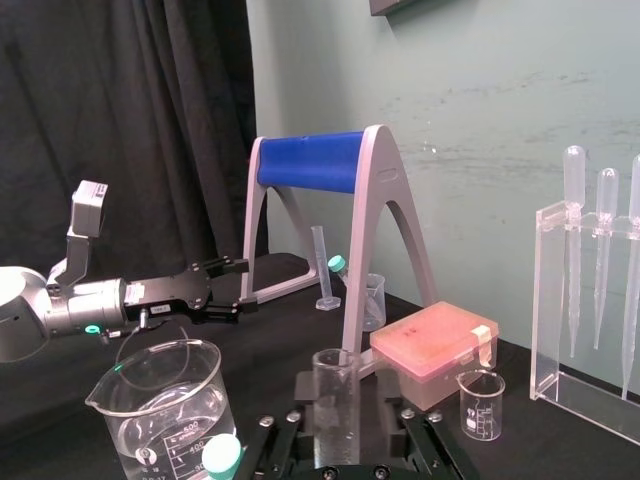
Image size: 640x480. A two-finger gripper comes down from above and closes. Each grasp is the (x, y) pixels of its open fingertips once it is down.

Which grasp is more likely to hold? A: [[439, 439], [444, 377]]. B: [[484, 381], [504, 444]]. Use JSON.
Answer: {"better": "B", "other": "slips"}

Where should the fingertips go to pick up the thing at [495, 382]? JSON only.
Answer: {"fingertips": [[446, 405], [517, 414]]}

